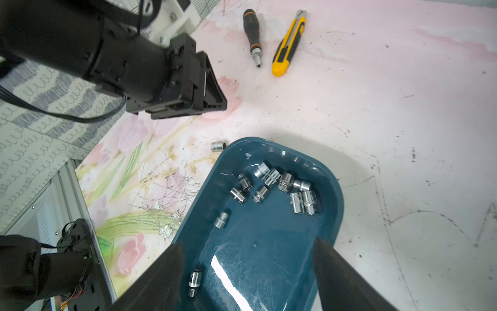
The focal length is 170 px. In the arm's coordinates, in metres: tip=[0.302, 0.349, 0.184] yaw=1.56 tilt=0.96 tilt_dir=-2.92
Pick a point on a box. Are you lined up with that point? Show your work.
Box: pixel (269, 256)
Where the gripper would land if lowered straight down: (285, 247)
Offset right in the picture ≈ -0.023 m
Offset up in the picture ≈ -0.010 m
Picture right, in the arm's axes = (cos(yaw), sin(yaw)) = (cos(1.56), sin(1.56)) = (0.011, 1.000)
Picture up, in the arm's axes = (-sin(yaw), cos(yaw)) = (-1.000, 0.011)
Move = offset right · picture right + offset up · picture up = -0.023 · (0.011, 1.000) + (-0.010) · (-1.000, 0.011) = (0.010, -0.023) m
New position = tip + move = (0.302, 0.349) + (0.010, -0.023) = (0.312, 0.326) m
Length of the move = √(0.010² + (-0.023)²) = 0.025 m
Lined up (within 0.02 m)? 0.025 ≥ 0.02, so no
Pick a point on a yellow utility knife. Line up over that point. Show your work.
Yellow utility knife: pixel (289, 42)
Where the gripper would land if lowered straight down: (285, 247)
Offset right in the picture ≈ 0.041 m
Offset up in the picture ≈ 0.345 m
Picture right, in the arm's axes = (cos(yaw), sin(yaw)) = (cos(1.56), sin(1.56)) = (0.011, 1.000)
Picture up, in the arm's axes = (-sin(yaw), cos(yaw)) = (-1.000, 0.011)
Move = offset right · picture right + offset up · picture up = 0.041 · (0.011, 1.000) + 0.345 · (-1.000, 0.011) = (-0.345, 0.045) m
New position = tip + move = (0.302, 0.349) + (-0.345, 0.045) = (-0.043, 0.394) m
Length of the move = √((-0.345)² + 0.045²) = 0.348 m
Already lined up (within 0.02 m)? 0.348 ≥ 0.02, so no
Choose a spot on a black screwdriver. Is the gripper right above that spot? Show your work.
Black screwdriver: pixel (251, 37)
Where the gripper would land if lowered straight down: (285, 247)
Offset right in the picture ≈ -0.034 m
Offset up in the picture ≈ 0.384 m
Picture right, in the arm's axes = (cos(yaw), sin(yaw)) = (cos(1.56), sin(1.56)) = (0.011, 1.000)
Picture up, in the arm's axes = (-sin(yaw), cos(yaw)) = (-1.000, 0.011)
Move = offset right · picture right + offset up · picture up = -0.034 · (0.011, 1.000) + 0.384 · (-1.000, 0.011) = (-0.384, -0.030) m
New position = tip + move = (0.302, 0.349) + (-0.384, -0.030) = (-0.082, 0.319) m
Length of the move = √((-0.384)² + (-0.030)²) = 0.385 m
Lined up (within 0.02 m)? 0.385 ≥ 0.02, so no
